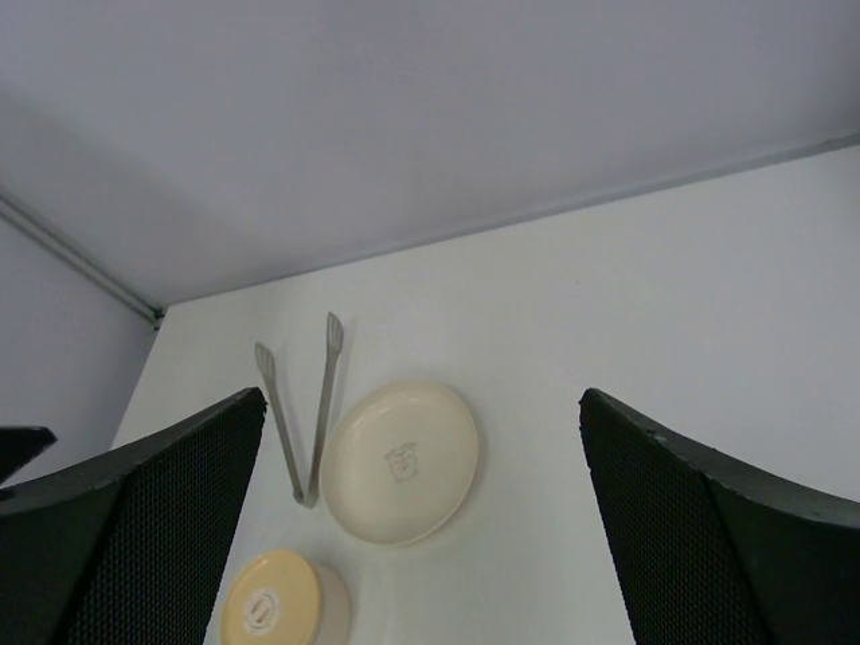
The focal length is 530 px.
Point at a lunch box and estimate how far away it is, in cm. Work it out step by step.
Pixel: (276, 601)
Edge pixels: (229, 597), (348, 597)
Size in the image = 348 - 229 = 119 px
True size ≈ 12.2 cm
Distance from the camera = focal length · true size / size in the image = 530 · 12.2 / 119 = 54.3 cm
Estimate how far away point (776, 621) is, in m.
0.067
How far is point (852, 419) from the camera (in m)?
0.473
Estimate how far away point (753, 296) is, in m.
0.572
